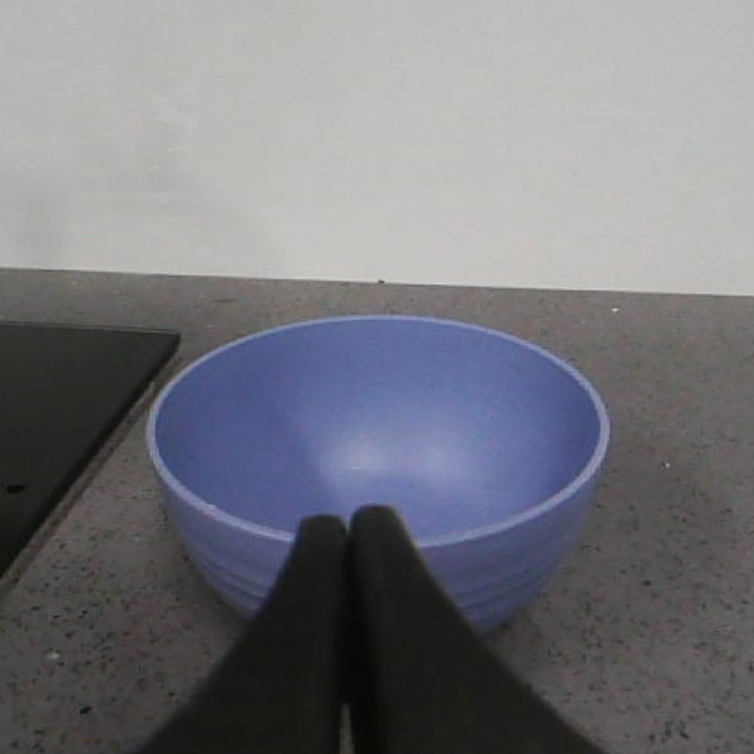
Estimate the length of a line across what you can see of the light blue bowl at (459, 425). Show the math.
Actual size ≈ 13.5 cm
Edge pixels: (150, 452), (594, 483)
Apparent size = √((594 - 150)² + (483 - 452)²) = 445 px
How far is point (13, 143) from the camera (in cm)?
58.5
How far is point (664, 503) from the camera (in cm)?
36.8
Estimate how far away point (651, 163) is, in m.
0.55
